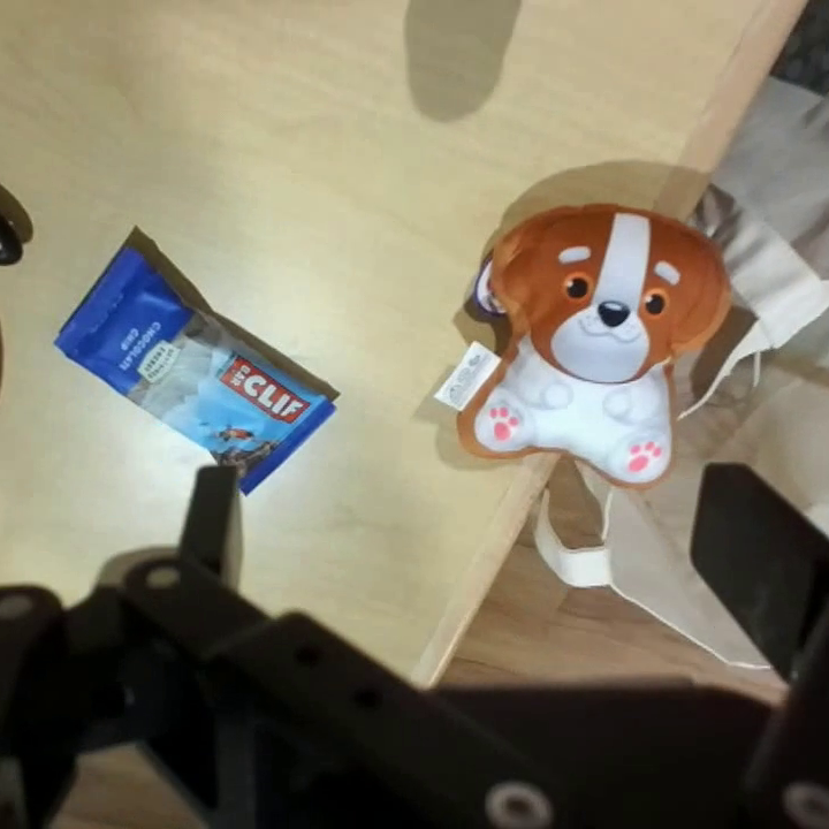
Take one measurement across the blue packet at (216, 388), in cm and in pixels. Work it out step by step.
Real size ≈ 13.5 cm
Endpoints: (91, 291), (295, 449)
Size in pixels = √((295 − 91)² + (449 − 291)²) = 258 px
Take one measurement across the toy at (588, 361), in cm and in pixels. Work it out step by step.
Real size ≈ 11.5 cm
Endpoints: (569, 452), (621, 207)
Size in pixels = √((621 − 569)² + (452 − 207)²) = 250 px
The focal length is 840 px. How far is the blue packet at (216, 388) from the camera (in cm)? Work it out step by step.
Depth = focal length × real size / size in pixels = 840 × 13.5 / 258 = 44.0 cm
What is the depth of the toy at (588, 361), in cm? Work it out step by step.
Depth = focal length × real size / size in pixels = 840 × 11.5 / 250 = 38.6 cm
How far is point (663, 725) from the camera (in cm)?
9.0
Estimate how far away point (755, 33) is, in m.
0.378
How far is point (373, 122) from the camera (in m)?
0.399
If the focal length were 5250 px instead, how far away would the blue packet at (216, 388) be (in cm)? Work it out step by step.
Depth = focal length × real size / size in pixels = 5250 × 13.5 / 258 = 274.7 cm
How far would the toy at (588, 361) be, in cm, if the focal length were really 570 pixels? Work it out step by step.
Depth = focal length × real size / size in pixels = 570 × 11.5 / 250 = 26.2 cm
